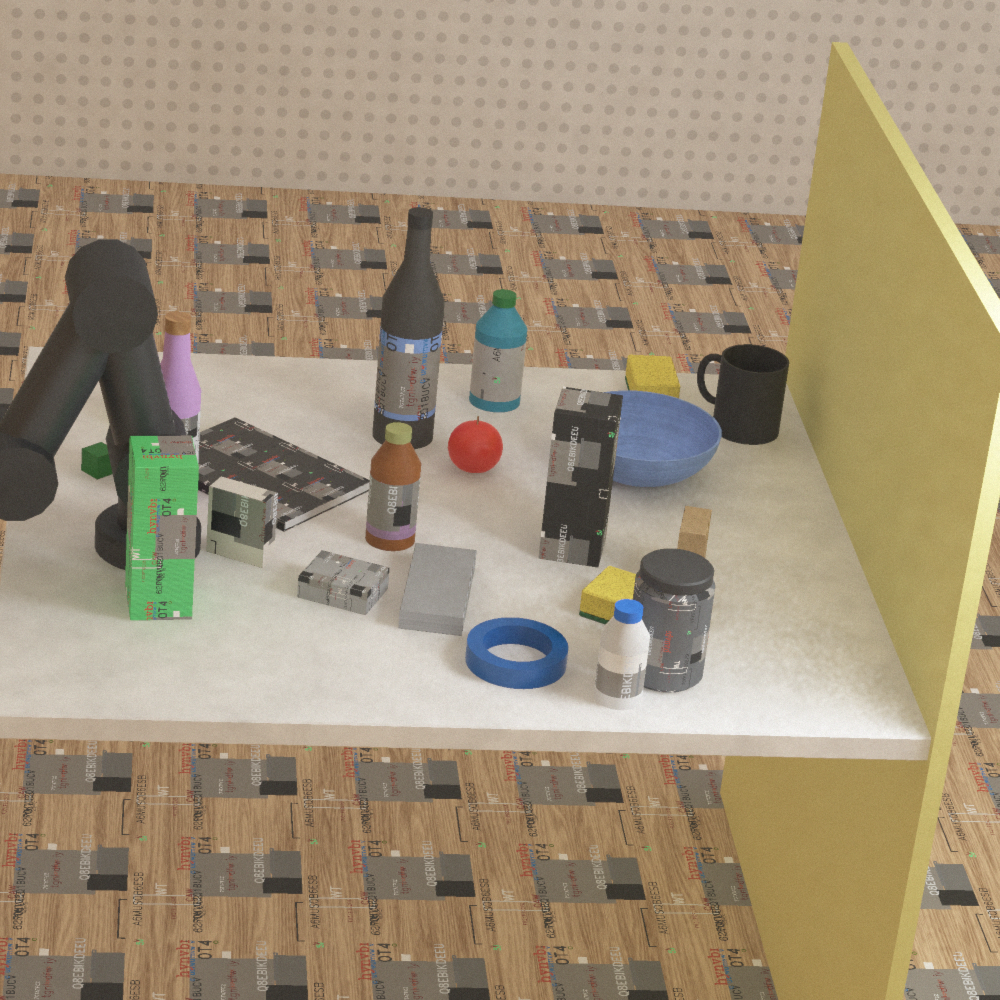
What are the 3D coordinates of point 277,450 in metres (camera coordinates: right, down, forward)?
(-0.270, -0.060, 3.478)

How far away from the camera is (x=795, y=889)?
3655 mm

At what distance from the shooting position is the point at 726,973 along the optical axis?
3770 millimetres

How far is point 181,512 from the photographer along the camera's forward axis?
306.7 centimetres

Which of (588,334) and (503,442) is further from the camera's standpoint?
(588,334)

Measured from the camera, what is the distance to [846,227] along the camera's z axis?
3.507 metres

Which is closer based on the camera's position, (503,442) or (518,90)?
(503,442)

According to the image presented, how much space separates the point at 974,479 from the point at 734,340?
2647mm

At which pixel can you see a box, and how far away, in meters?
(437,589), 3.191 meters

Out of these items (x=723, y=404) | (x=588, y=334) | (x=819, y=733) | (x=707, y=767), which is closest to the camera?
(x=819, y=733)

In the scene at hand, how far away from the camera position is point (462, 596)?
3.182 metres

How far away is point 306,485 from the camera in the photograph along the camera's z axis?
3405mm

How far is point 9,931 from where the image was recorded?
371.4 cm

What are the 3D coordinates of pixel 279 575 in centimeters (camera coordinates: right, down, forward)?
(-24.9, 8.5, 323.6)

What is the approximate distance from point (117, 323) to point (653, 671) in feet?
2.245

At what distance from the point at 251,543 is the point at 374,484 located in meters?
0.158

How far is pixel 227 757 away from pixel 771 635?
116.0 cm

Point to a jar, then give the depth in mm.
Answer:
[675,616], 3035 mm

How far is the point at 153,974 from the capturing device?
12.013ft
